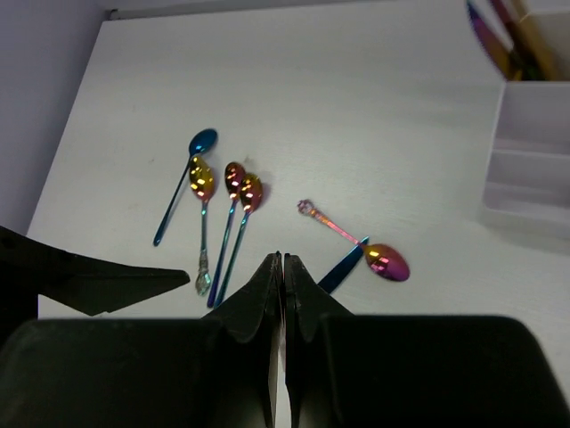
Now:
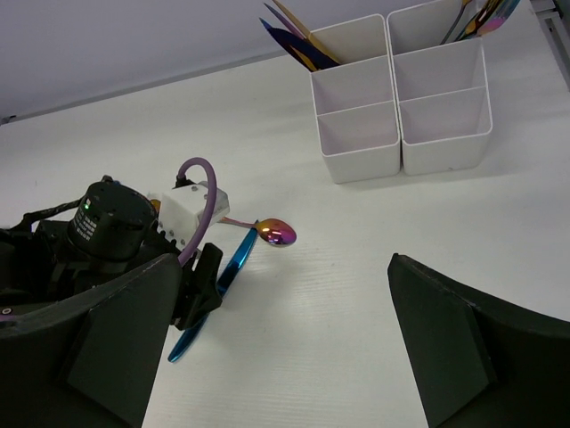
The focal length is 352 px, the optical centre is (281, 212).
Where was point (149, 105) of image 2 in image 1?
[262, 35]
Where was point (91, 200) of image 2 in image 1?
moved
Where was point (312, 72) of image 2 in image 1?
[507, 82]
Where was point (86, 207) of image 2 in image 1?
moved
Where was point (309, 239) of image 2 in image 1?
[425, 283]
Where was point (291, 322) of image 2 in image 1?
hidden
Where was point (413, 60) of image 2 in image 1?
out of view
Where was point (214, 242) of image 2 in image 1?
[311, 245]
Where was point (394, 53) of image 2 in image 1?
out of view
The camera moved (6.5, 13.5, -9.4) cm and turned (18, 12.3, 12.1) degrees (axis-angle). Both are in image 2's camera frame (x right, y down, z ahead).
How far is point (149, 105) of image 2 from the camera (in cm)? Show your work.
Match in image 1: (262, 35)
Lens distortion: small
Without the rotation = (262, 35) rotated by (-18, -12.3, -12.1) degrees = (166, 168)
Parallax in y = 168 - 105 = 63 px
Pixels from centre = 168 - 212 = -44 px
Depth = (focal length * move down - pixels from centre * move ahead) / parallax = (352 * 13.5 - (-44) * (-9.4)) / 63 = (4752 - 413.6) / 63 = 4338.4 / 63 = 68.9 cm
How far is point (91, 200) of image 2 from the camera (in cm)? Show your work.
Match in image 1: it moved, so can't triangulate
Estimated depth ≈ 26.1 cm
